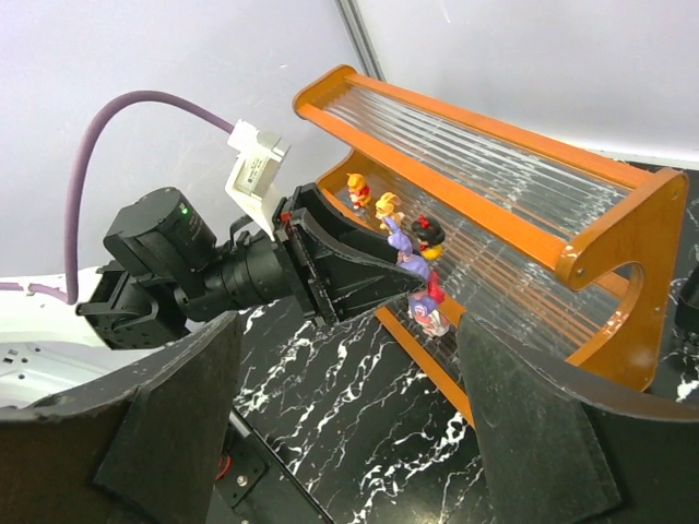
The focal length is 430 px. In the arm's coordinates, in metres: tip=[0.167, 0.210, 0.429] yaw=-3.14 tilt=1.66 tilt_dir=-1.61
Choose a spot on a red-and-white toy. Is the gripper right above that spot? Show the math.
Red-and-white toy: pixel (429, 309)
Going straight down, the gripper lands: below the picture
Gap right in the picture ≈ -0.007 m
Gap up in the picture ≈ 0.147 m
Picture right, in the arm's axes = (cos(yaw), sin(yaw)) = (cos(-3.14), sin(-3.14)) = (-1.000, -0.002)
Picture up, in the arm's axes = (-sin(yaw), cos(yaw)) = (0.002, -1.000)
Move = gap right · picture right + gap up · picture up = -0.007 · (-1.000, -0.002) + 0.147 · (0.002, -1.000) = (0.007, -0.147) m
Target = tip + move = (0.167, 0.210) + (0.007, -0.147) = (0.174, 0.063) m
Distance to move = √(0.007² + (-0.147)²) = 0.147 m
Lined up (within 0.02 m)? 0.147 ≥ 0.02, so no
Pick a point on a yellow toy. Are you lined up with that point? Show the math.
Yellow toy: pixel (388, 205)
Going straight down, the gripper lands: below the picture
Gap right in the picture ≈ -0.042 m
Gap up in the picture ≈ 0.351 m
Picture right, in the arm's axes = (cos(yaw), sin(yaw)) = (cos(-3.14), sin(-3.14)) = (-1.000, -0.002)
Picture up, in the arm's axes = (-sin(yaw), cos(yaw)) = (0.002, -1.000)
Move = gap right · picture right + gap up · picture up = -0.042 · (-1.000, -0.002) + 0.351 · (0.002, -1.000) = (0.043, -0.351) m
Target = tip + move = (0.167, 0.210) + (0.043, -0.351) = (0.210, -0.141) m
Distance to move = √(0.043² + (-0.351)²) = 0.354 m
Lined up (within 0.02 m)? 0.354 ≥ 0.02, so no
